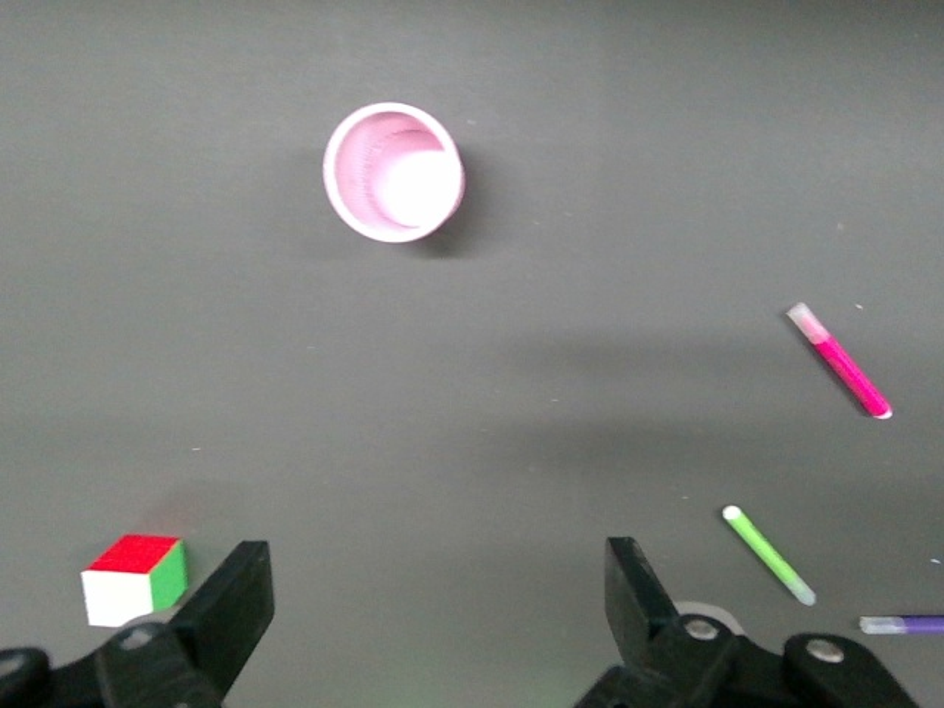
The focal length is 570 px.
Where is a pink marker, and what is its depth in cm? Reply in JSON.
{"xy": [841, 365], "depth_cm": 48.7}
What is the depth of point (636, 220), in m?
0.47
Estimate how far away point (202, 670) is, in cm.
11.5
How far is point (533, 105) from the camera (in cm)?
45.4
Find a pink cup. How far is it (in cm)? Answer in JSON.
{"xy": [394, 173], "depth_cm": 46.3}
